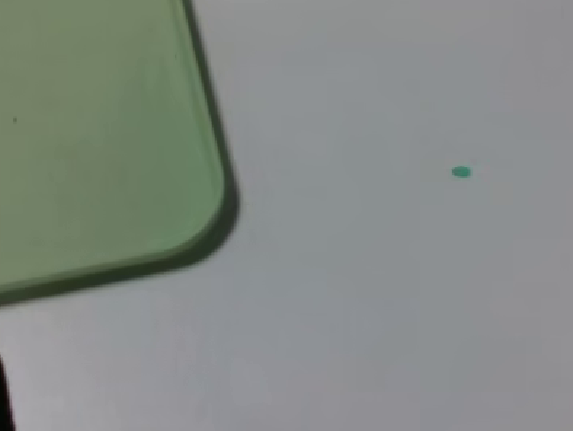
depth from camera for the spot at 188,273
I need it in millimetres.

~373 mm

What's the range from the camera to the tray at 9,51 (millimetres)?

~422 mm

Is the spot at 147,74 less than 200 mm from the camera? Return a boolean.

false

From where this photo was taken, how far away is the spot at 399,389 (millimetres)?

~351 mm

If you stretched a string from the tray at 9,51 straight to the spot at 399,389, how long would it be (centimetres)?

~23.8 cm

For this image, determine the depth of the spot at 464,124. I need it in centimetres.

~41.2 cm

